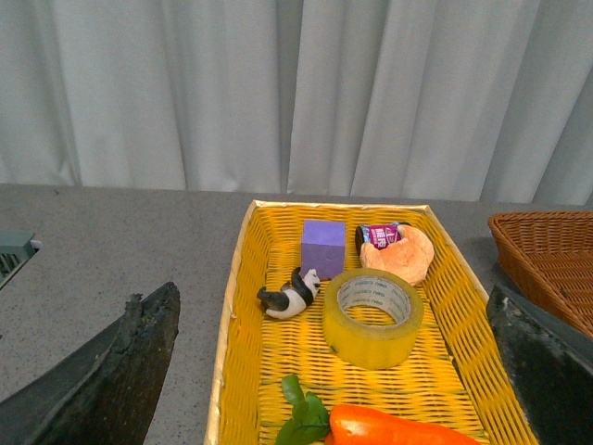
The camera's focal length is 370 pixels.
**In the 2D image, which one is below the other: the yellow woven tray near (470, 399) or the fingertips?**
The yellow woven tray near (470, 399).

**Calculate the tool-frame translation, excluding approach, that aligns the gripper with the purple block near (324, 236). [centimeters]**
2.8 centimeters to the right; 18.6 centimeters down.

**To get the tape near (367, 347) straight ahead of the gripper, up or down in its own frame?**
Down.

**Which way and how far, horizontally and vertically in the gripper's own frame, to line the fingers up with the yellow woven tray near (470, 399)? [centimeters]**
16.6 centimeters to the right; 26.8 centimeters down.

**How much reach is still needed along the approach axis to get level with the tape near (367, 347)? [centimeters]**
Approximately 18.5 centimeters.

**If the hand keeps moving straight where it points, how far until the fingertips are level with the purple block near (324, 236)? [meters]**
Approximately 0.337 meters.

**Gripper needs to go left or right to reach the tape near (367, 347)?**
Right.

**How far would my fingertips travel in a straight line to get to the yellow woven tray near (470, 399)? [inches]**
Approximately 13.8 inches.

